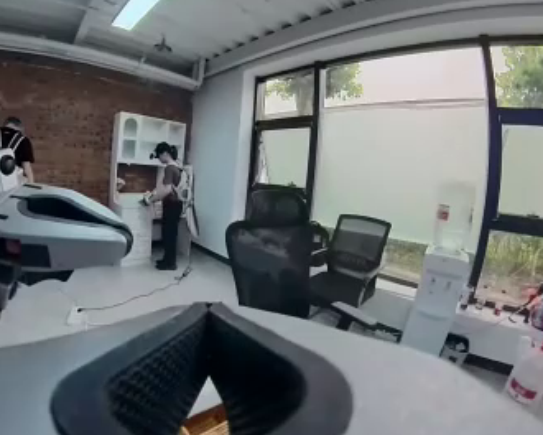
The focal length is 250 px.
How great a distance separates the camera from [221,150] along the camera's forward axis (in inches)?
129.56

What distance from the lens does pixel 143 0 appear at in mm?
1264

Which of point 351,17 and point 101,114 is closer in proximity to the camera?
point 351,17

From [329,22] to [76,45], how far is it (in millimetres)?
2780

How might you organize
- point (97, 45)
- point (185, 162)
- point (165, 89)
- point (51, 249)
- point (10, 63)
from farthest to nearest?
point (185, 162), point (165, 89), point (97, 45), point (10, 63), point (51, 249)

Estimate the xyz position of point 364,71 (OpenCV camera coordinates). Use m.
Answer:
(1.054, -1.492, 2.384)

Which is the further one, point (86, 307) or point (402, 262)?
point (402, 262)

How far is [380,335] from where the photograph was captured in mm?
2114

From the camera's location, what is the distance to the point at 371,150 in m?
2.478

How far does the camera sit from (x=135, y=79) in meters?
2.770

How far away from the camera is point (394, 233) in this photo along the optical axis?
2430 mm

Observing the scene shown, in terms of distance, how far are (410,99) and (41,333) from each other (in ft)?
12.060

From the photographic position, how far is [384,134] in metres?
2.378

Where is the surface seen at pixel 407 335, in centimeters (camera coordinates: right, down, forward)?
(103.5, 88.0, 178.0)

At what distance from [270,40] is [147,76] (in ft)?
5.894

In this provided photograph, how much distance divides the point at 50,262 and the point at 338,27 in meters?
2.746

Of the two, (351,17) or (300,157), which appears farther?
(300,157)

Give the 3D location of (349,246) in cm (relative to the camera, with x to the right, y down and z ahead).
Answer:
(68.4, 25.5, 221.9)

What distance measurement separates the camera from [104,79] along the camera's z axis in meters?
2.435

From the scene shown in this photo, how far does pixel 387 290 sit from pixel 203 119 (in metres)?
3.225

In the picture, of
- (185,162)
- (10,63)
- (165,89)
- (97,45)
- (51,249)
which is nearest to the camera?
(51,249)

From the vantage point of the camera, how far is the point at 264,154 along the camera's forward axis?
3.305 metres

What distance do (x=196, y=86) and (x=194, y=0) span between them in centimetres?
157.4
